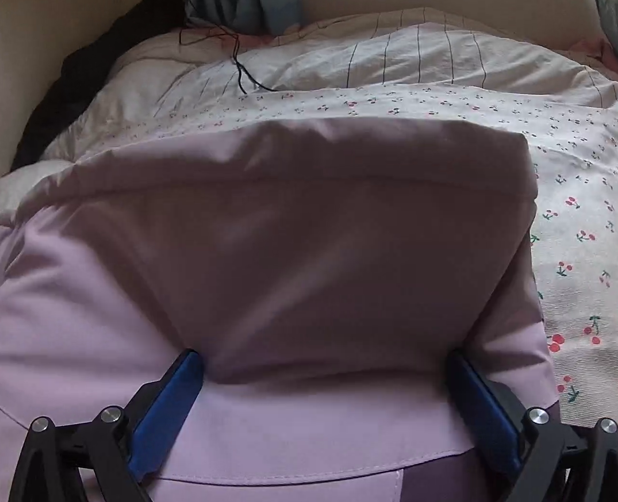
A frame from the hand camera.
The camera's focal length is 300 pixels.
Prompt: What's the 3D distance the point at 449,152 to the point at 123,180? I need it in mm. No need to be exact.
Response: Estimated: 119 millimetres.

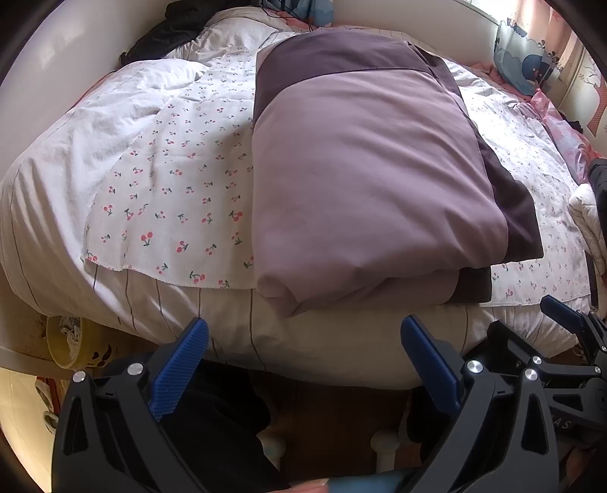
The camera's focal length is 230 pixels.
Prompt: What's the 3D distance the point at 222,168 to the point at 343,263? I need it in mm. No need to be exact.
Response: Estimated: 242 millimetres.

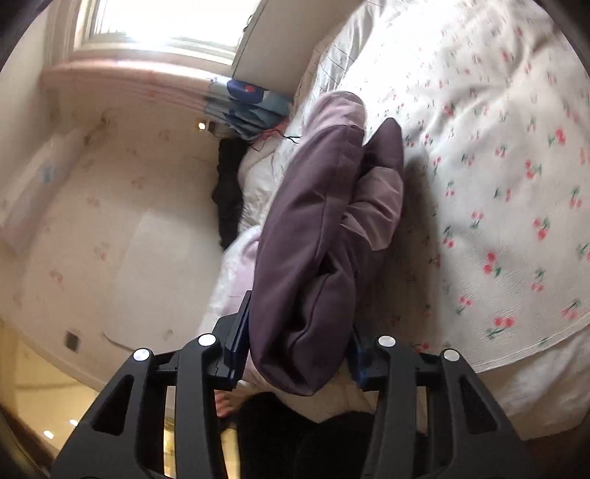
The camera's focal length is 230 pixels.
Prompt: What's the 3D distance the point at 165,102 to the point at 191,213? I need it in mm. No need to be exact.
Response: Estimated: 762 millimetres.

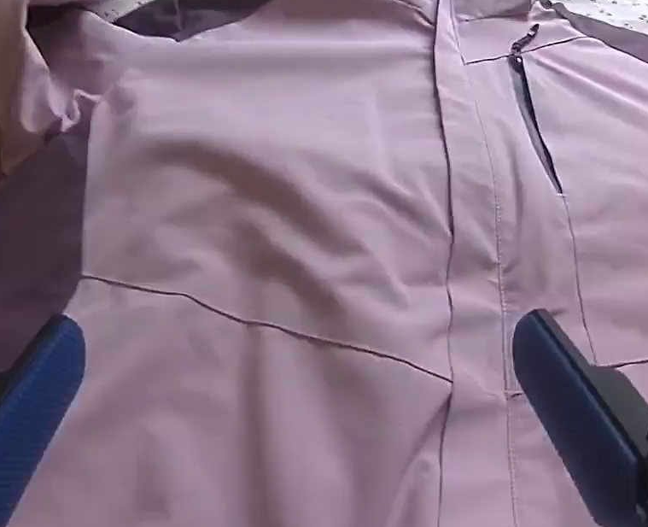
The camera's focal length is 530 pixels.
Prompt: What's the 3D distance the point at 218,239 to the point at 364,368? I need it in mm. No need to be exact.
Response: Estimated: 89 millimetres.

